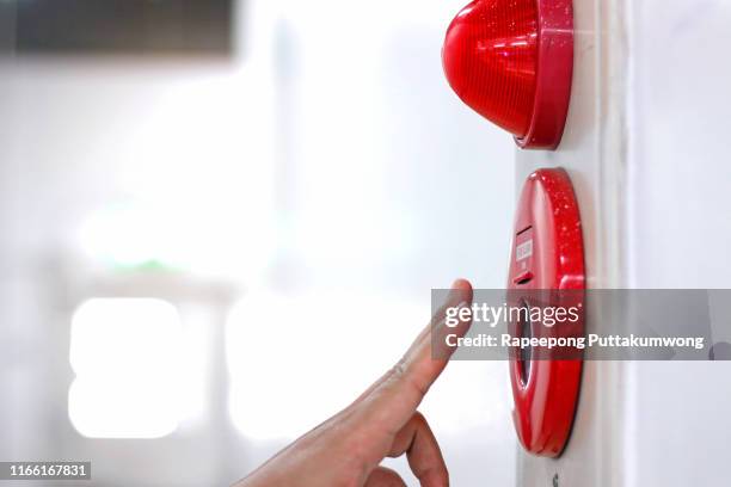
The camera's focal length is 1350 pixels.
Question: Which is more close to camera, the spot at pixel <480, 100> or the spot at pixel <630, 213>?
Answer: the spot at pixel <630, 213>

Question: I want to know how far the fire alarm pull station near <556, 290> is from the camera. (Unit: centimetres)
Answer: about 65.4 cm

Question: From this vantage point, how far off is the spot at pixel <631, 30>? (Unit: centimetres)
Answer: about 61.2 cm

